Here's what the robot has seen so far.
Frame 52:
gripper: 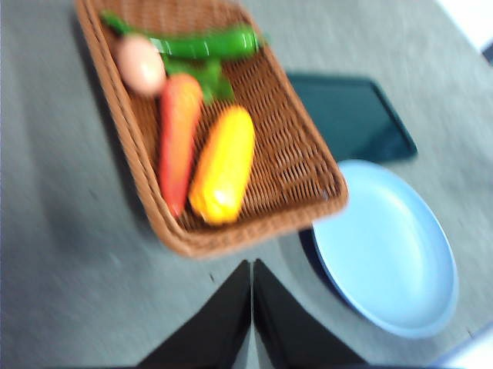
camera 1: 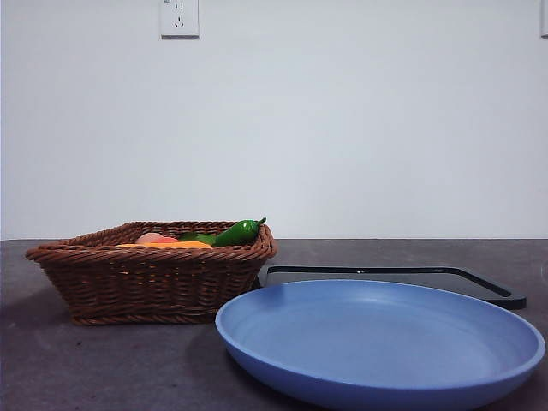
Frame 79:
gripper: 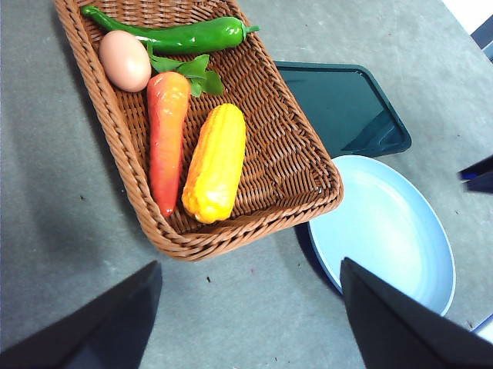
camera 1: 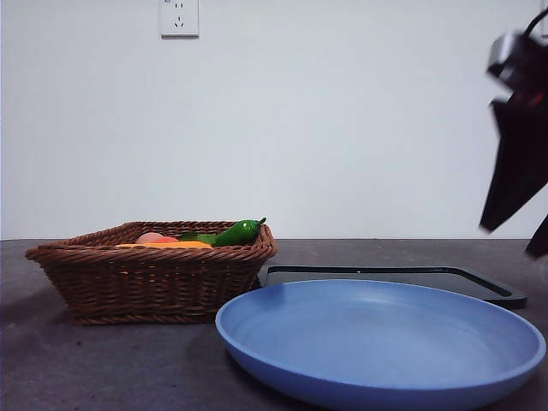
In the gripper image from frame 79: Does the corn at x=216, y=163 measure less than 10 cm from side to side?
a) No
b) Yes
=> b)
